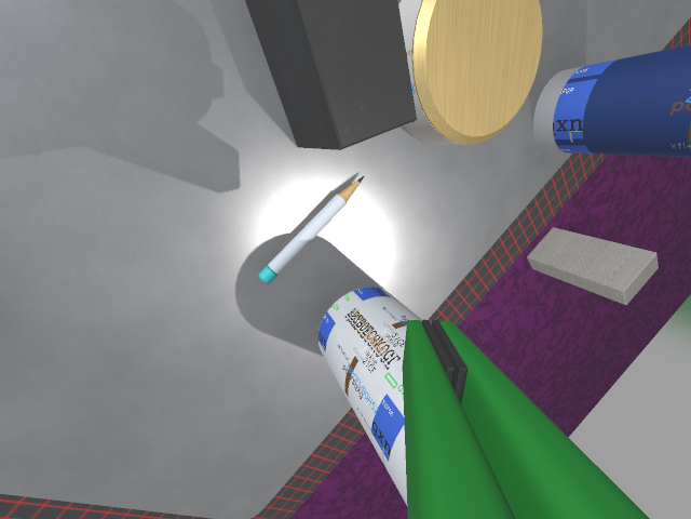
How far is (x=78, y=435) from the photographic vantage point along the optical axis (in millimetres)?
163

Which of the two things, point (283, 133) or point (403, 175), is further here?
point (403, 175)

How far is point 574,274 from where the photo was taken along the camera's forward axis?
1.614m

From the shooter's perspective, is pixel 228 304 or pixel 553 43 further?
pixel 553 43

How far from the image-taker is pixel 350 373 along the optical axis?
6.23 inches

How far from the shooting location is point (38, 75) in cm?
11.1

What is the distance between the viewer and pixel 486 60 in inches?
5.83

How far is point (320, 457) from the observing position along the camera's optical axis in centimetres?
25.5

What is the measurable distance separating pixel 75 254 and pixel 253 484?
210 millimetres

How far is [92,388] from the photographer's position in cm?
15.8

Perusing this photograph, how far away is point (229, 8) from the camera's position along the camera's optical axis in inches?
5.02

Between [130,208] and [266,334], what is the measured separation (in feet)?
0.335

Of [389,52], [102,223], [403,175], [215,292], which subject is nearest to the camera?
[389,52]

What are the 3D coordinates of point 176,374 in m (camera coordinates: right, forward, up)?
(-0.100, 0.174, -0.068)

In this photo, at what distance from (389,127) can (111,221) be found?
131 mm

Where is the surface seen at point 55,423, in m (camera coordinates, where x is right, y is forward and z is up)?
(-0.154, 0.156, -0.087)

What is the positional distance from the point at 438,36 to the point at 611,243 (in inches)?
79.21
